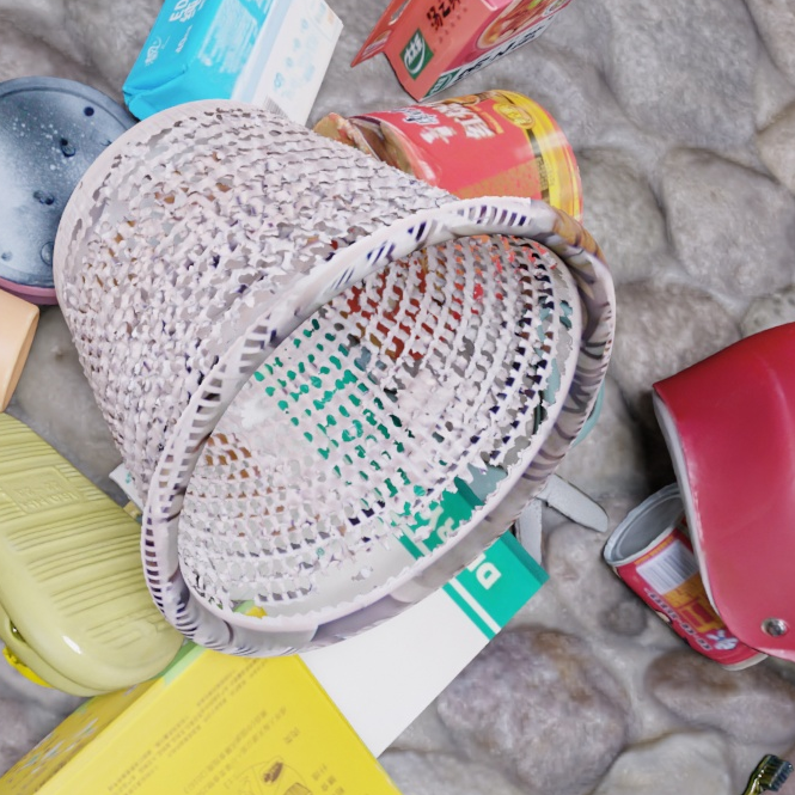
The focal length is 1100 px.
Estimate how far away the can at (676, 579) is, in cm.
63.2
